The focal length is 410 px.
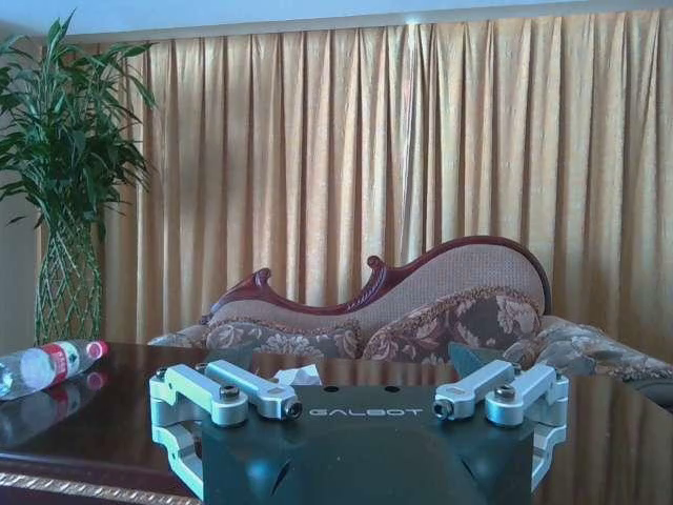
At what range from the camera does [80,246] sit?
2.145m

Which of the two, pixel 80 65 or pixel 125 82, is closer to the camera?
pixel 80 65

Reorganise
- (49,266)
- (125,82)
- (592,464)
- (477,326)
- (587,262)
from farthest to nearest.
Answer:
(125,82) > (587,262) > (49,266) > (477,326) > (592,464)

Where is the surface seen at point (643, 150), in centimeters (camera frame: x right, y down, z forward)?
(178.1, -60.0, 233.9)

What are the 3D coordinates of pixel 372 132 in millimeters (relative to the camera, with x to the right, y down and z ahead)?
(250, -761, 2533)

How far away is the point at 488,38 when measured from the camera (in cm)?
245.2

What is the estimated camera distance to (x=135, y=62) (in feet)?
8.995

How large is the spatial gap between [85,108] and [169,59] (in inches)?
30.52

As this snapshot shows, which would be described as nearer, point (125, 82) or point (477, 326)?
point (477, 326)

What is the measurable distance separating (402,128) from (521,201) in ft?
2.734

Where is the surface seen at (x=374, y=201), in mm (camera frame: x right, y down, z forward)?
(261, -332, 2528)

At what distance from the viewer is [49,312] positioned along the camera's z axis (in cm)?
206.1

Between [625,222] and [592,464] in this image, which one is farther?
[625,222]

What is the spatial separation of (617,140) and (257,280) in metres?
2.185

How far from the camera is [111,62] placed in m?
2.156

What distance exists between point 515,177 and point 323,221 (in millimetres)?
1187

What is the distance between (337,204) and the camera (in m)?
2.587

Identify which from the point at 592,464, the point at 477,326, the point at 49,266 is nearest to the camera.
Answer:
the point at 592,464

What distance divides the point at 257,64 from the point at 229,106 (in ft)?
1.050

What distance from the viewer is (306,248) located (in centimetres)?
262.3

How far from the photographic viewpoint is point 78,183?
80.41 inches

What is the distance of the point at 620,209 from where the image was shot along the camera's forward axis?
234.8cm

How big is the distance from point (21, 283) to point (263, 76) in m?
2.138
